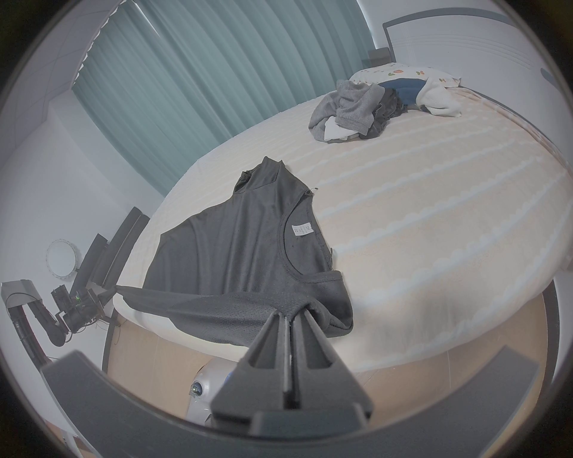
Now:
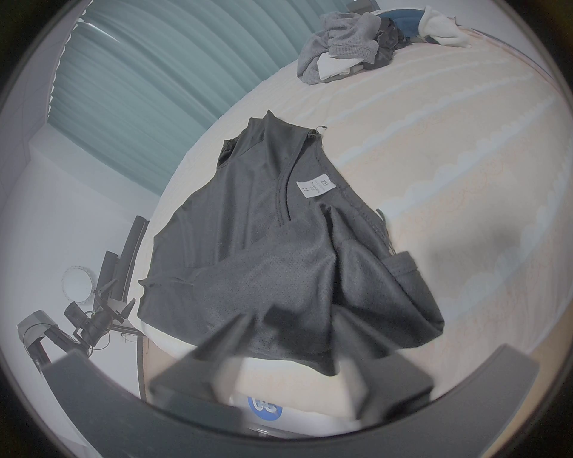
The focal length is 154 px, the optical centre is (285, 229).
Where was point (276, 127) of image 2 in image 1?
[285, 178]
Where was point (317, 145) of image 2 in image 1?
[309, 200]
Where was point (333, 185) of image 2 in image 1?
[312, 230]
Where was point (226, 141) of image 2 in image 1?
[243, 173]
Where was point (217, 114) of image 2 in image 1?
[232, 131]
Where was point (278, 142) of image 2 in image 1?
[285, 190]
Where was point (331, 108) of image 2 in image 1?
[325, 172]
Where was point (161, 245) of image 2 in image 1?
[169, 243]
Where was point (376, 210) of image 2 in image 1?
[330, 248]
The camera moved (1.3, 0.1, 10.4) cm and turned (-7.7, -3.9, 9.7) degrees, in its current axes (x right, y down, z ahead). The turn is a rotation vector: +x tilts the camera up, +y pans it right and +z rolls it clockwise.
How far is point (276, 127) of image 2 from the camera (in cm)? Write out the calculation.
In image 1: (285, 178)
Lens distortion: too large to triangulate
Depth by eye ~ 21.5 cm
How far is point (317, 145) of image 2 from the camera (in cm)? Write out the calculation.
In image 1: (309, 200)
Lens distortion: too large to triangulate
Depth by eye ~ 16.7 cm
